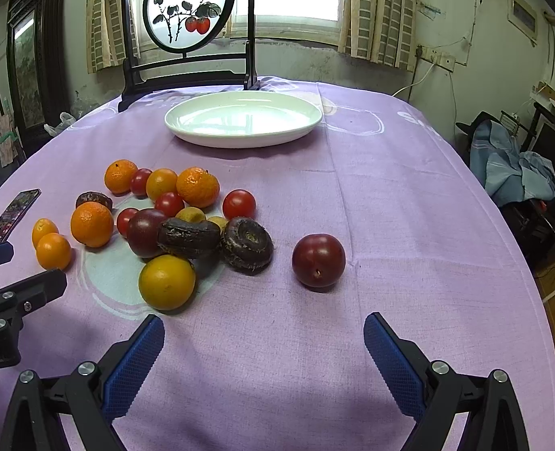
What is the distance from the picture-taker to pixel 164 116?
0.424m

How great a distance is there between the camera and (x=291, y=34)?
888 millimetres

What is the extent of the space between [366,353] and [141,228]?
0.605ft

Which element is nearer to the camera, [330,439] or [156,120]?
[330,439]

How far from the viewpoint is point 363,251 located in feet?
0.675

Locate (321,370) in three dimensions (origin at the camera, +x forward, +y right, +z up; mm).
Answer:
(133, 29, -89)

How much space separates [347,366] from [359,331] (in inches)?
1.07

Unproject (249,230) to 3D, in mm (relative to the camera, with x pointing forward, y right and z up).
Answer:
(186, -21, -4)

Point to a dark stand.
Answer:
(188, 31)

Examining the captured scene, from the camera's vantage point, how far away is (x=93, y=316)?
142mm

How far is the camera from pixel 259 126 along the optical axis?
0.379 m

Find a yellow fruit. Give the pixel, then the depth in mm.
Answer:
(167,282), 141 mm

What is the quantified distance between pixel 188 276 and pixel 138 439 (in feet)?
0.378

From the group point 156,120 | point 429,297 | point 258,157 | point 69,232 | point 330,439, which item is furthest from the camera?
point 156,120

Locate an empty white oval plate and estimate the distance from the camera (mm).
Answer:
[243, 117], 406 mm

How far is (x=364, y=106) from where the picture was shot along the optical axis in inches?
19.34

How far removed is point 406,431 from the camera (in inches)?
3.86

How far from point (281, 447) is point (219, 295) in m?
0.112

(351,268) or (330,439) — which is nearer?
(330,439)

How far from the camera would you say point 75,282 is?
0.160m
